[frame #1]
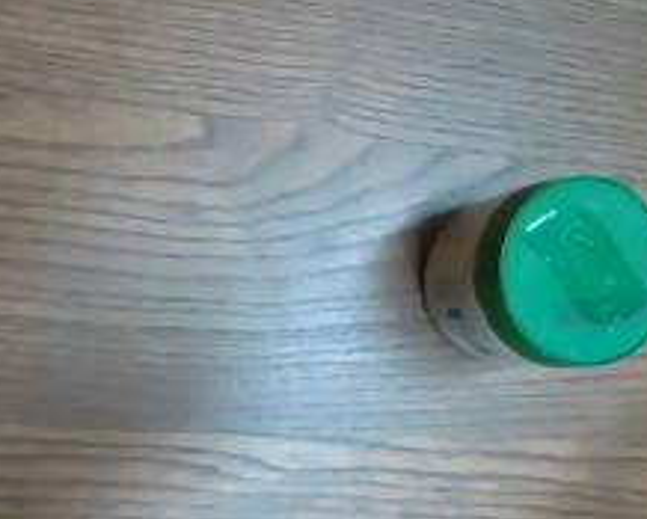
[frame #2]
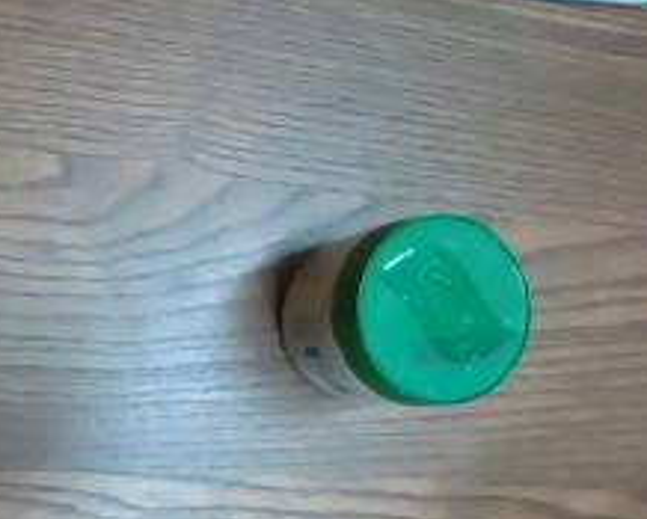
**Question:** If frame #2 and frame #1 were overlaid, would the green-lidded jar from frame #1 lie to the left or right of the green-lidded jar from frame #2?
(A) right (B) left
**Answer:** A

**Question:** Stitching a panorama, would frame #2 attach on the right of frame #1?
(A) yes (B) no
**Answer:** A

